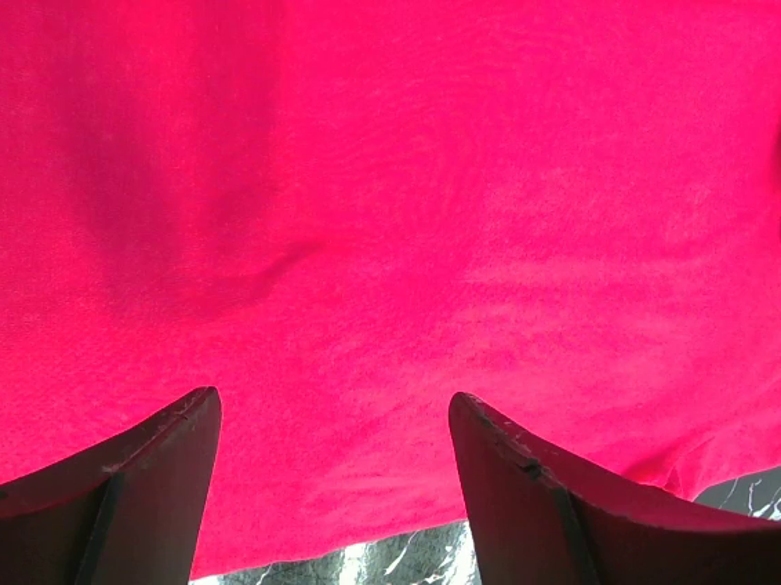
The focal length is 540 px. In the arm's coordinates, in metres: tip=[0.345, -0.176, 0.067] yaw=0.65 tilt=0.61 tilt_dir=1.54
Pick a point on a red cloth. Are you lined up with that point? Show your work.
Red cloth: at (340, 207)
Where the gripper would land if lowered straight down: (278, 337)
Gap right in the picture: about 0.022 m
Gap up in the picture: about 0.044 m
Picture right, in the arm's axes = (cos(yaw), sin(yaw)) = (cos(0.65), sin(0.65)) = (0.796, 0.605)
Picture up, in the arm's axes = (-sin(yaw), cos(yaw)) = (-0.605, 0.796)
Move = gap right * picture right + gap up * picture up = 0.022 * (0.796, 0.605) + 0.044 * (-0.605, 0.796) = (-0.009, 0.048) m
Goal = tip + move = (0.345, -0.176) + (-0.009, 0.048) = (0.336, -0.128) m
Distance to move = sqrt((-0.009)^2 + 0.048^2) = 0.049 m
Lined up (within 0.02 m)? 0.049 >= 0.02, so no
